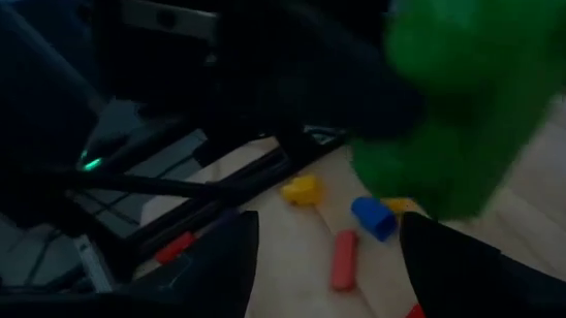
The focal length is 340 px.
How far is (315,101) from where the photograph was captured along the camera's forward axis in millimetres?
98

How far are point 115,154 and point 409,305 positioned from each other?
793 millimetres

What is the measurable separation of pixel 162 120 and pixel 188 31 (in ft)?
2.768

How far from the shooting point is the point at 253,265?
101 mm

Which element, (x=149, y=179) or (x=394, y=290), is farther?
(x=149, y=179)

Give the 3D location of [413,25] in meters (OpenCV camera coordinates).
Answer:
(0.029, -0.030, 0.073)

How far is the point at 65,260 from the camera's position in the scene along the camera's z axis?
249.3 centimetres

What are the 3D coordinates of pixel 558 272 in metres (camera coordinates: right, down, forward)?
(0.254, 0.104, 0.291)

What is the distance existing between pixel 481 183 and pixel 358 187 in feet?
1.327

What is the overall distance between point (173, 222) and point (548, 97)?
612mm

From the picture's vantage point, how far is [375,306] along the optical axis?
0.349 m

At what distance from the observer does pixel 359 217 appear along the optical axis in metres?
0.413

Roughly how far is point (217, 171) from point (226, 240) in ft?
2.072

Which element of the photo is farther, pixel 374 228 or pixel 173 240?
pixel 173 240

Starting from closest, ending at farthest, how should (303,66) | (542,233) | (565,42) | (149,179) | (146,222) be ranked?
1. (565,42)
2. (303,66)
3. (542,233)
4. (149,179)
5. (146,222)

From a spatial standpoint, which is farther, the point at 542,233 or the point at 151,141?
the point at 151,141

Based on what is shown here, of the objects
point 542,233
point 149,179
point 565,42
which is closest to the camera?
point 565,42

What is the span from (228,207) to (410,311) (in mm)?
362

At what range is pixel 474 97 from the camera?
7.4 centimetres

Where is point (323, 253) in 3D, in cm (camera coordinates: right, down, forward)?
(5.3, 12.3, 43.2)

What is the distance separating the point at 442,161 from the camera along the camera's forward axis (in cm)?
8.3

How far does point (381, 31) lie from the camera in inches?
5.94

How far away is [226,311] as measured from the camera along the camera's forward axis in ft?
0.246
